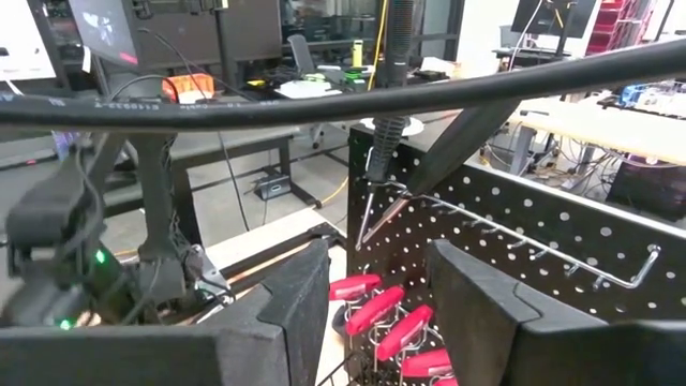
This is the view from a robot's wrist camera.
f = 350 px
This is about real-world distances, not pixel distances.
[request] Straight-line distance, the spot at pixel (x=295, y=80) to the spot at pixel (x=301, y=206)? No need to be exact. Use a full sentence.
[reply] distance from the spot at pixel (x=295, y=80) to the spot at pixel (x=301, y=206) is roughly 0.9 m
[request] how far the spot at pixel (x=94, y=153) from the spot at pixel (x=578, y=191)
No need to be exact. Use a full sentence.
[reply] The estimated distance from the spot at pixel (x=578, y=191) to the spot at pixel (x=94, y=153) is 3.2 m.
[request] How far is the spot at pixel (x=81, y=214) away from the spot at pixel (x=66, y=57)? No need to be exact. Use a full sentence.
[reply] The estimated distance from the spot at pixel (x=66, y=57) to the spot at pixel (x=81, y=214) is 2.6 m.
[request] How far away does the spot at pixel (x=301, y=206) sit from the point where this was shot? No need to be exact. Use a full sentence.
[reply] Looking through the camera, the spot at pixel (x=301, y=206) is about 2.5 m away.
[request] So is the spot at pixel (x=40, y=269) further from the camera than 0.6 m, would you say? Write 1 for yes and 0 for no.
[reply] 0
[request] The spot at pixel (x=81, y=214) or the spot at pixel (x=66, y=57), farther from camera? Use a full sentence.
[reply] Ranking the spot at pixel (x=81, y=214) and the spot at pixel (x=66, y=57) by depth, the farther comes out as the spot at pixel (x=66, y=57).
